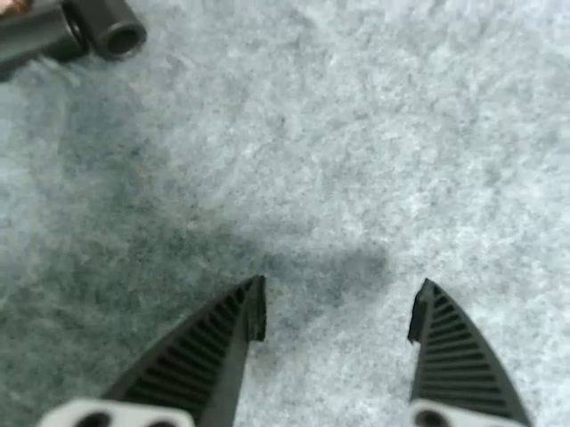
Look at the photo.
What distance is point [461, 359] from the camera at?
about 91 mm

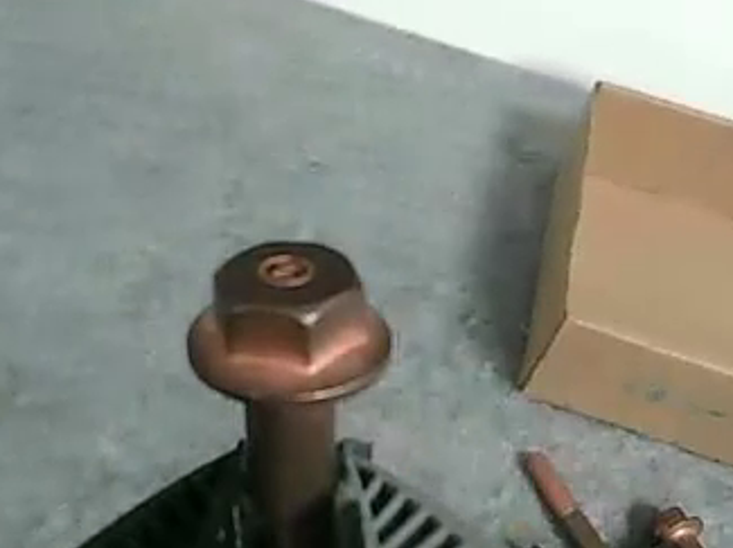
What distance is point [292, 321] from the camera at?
about 111 mm

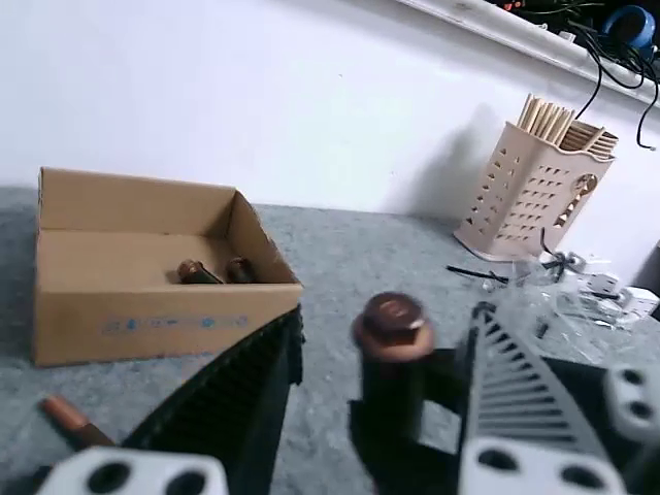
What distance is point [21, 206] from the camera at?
about 391 mm

